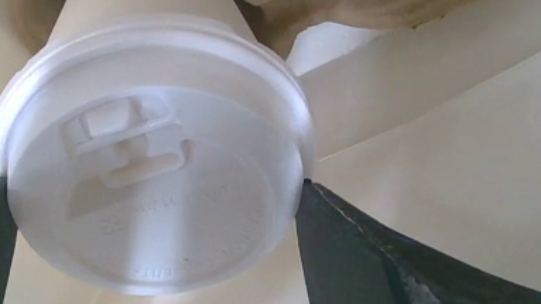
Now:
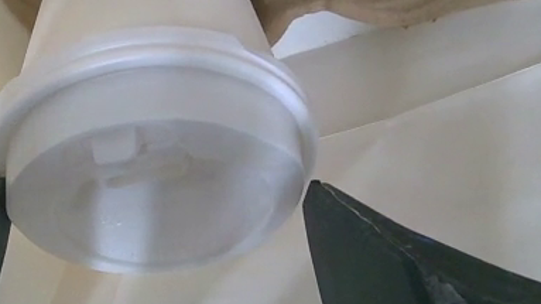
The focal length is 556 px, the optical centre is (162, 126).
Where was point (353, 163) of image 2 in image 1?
[384, 172]
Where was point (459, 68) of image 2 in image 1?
[476, 64]
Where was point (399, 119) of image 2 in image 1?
[423, 122]
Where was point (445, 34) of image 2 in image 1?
[455, 32]
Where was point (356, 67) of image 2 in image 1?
[371, 75]
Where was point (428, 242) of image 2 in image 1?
on the gripper
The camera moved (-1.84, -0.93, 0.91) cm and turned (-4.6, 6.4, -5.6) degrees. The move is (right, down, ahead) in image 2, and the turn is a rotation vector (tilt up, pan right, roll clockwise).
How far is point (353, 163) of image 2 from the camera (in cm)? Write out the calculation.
Same point in image 1: (384, 172)
Lens distortion: small
With the camera's turn undone = (384, 172) rotated by (4.6, -6.4, 5.6) degrees = (311, 144)
Shift in x = 311 - 353 = -42 px
Pixels from centre = 311 - 162 = 149 px
Depth = (focal length * move right - pixels from centre * move ahead) / shift = (556 * (-1.84) - 149 * 0.91) / (-42) = (-1023.04 - 135.59) / (-42) = -1158.63 / (-42) = 27.6 cm
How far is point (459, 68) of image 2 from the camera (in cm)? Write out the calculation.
Same point in image 1: (476, 64)
Lens distortion: small
With the camera's turn undone = (476, 64) rotated by (4.6, -6.4, 5.6) degrees = (408, 50)
Shift in x = 408 - 459 = -51 px
Pixels from centre = 408 - 162 = 246 px
Depth = (focal length * move right - pixels from centre * move ahead) / shift = (556 * (-1.84) - 246 * 0.91) / (-51) = (-1023.04 - 223.86) / (-51) = -1246.9 / (-51) = 24.4 cm
